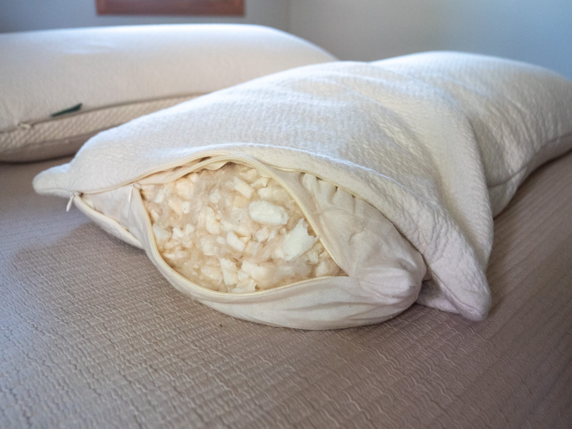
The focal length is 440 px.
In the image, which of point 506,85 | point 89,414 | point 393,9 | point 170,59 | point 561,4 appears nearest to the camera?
point 89,414

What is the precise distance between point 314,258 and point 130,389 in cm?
26

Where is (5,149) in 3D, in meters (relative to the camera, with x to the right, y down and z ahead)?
(-0.65, -0.15, 1.02)

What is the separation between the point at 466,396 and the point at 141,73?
1099 millimetres

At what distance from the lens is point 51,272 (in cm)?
69

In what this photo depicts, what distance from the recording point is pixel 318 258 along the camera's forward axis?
577mm

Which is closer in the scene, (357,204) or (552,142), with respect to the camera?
(357,204)

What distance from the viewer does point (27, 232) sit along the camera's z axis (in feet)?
2.64

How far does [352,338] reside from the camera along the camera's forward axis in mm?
582

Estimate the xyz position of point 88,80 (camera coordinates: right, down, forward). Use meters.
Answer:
(-0.50, -0.34, 1.13)

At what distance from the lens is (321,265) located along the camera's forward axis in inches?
22.7

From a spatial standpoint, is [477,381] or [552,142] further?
[552,142]

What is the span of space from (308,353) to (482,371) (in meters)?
0.21

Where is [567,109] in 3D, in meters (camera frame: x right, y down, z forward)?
(0.72, -0.27, 1.13)

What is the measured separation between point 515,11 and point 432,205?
172 centimetres

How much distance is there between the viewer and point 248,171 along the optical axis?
0.61 m

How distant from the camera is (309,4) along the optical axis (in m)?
2.64

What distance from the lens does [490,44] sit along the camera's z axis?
6.54 feet

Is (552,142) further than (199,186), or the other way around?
(552,142)

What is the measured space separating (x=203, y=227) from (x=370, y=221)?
0.76 feet

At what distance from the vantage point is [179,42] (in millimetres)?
1351

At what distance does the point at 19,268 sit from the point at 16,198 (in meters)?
0.30

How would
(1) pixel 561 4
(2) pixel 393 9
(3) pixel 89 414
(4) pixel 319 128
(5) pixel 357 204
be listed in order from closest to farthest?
(3) pixel 89 414 < (5) pixel 357 204 < (4) pixel 319 128 < (1) pixel 561 4 < (2) pixel 393 9
